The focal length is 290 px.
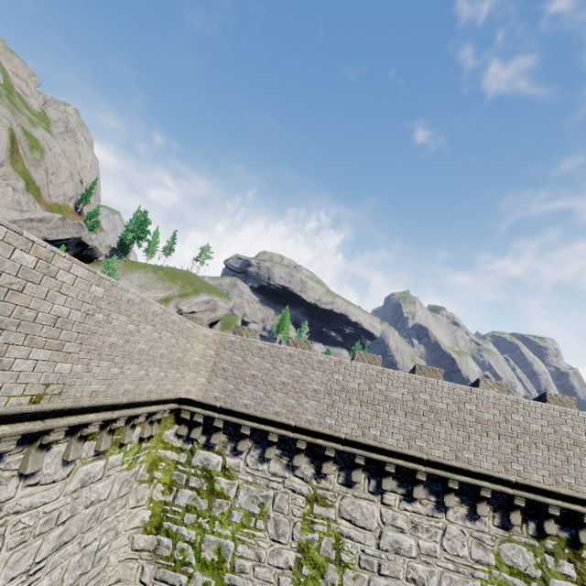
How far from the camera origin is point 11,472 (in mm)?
5254

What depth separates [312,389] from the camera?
10.4 meters

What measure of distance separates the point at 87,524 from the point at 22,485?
313cm

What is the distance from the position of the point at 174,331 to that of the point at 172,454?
4763 mm

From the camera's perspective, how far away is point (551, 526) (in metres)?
9.12

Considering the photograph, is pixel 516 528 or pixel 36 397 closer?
pixel 36 397

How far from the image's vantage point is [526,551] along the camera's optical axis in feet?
29.8

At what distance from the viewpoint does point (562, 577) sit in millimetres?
8852

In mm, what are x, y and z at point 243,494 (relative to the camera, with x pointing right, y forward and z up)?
(-1698, 9969, -6869)

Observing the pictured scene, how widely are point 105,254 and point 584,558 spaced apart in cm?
8260

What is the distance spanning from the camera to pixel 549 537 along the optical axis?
9.16m

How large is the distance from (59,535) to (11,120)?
79.9 meters

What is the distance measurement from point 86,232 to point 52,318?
47098 millimetres

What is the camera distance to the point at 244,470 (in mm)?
10195

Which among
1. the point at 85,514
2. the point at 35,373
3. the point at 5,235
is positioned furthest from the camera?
the point at 85,514

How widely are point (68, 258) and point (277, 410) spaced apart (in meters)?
7.79

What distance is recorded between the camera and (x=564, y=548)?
905cm

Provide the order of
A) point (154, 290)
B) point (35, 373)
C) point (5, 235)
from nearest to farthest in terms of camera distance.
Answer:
point (5, 235)
point (35, 373)
point (154, 290)

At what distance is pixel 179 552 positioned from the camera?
9.58m

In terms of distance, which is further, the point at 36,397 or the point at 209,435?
the point at 209,435

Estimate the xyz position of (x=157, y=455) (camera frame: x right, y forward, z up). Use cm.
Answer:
(-471, 1023, -567)

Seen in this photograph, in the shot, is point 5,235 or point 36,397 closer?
point 5,235

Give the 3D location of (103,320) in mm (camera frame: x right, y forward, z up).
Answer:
(-3917, 6070, -579)
